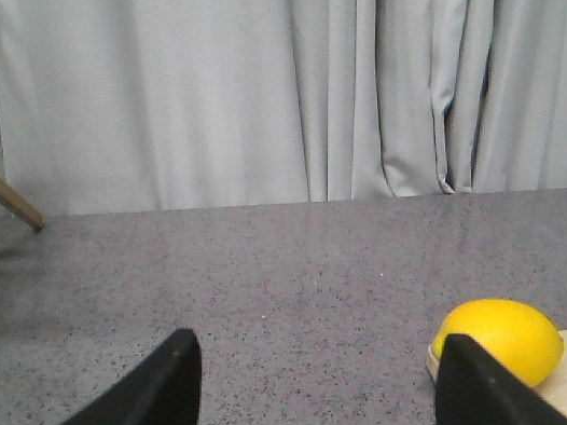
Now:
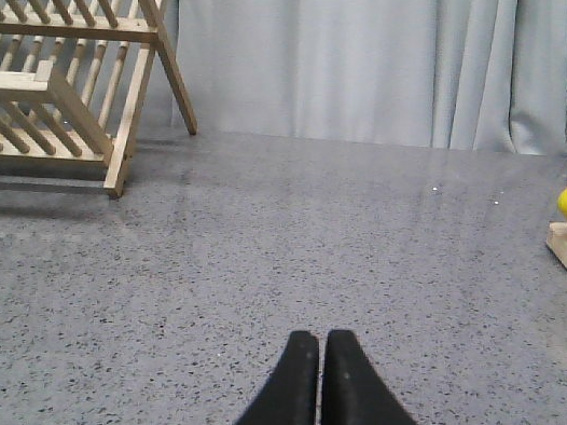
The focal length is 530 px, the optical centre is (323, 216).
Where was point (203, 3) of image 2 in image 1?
[24, 82]
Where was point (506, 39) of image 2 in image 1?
[368, 92]
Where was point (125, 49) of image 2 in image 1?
out of view
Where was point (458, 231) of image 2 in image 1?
[341, 359]
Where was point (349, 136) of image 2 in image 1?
[222, 200]
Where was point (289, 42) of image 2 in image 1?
[137, 111]
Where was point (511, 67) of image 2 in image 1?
[377, 116]
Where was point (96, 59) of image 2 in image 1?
out of view
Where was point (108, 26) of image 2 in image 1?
out of view
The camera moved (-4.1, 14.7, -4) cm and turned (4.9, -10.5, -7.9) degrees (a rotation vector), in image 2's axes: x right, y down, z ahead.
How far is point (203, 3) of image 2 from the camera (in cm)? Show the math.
Match in image 1: (24, 82)
Lens distortion: small
With the camera's turn undone = (24, 82) rotated by (-4.9, 10.5, 7.9) degrees = (161, 108)
Disparity in y = 108 − 3 = 105 px
Pixels from centre = 108 − 216 = -108 px
Depth = (focal length × move down − pixels from centre × move ahead) / disparity = (530 × 14.7 − (-108) × (-4)) / 105 = (7791 − 432) / 105 = 7359 / 105 = 70.1 cm
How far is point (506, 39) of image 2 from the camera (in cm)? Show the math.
Match in image 1: (368, 92)
Lens distortion: small
With the camera's turn undone = (368, 92) rotated by (-4.9, 10.5, 7.9) degrees = (481, 150)
Disparity in y = 150 − 39 = 111 px
Pixels from centre = 150 − 216 = -66 px
Depth = (focal length × move down − pixels from centre × move ahead) / disparity = (530 × 14.7 − (-66) × (-4)) / 111 = (7791 − 264) / 111 = 7527 / 111 = 67.8 cm
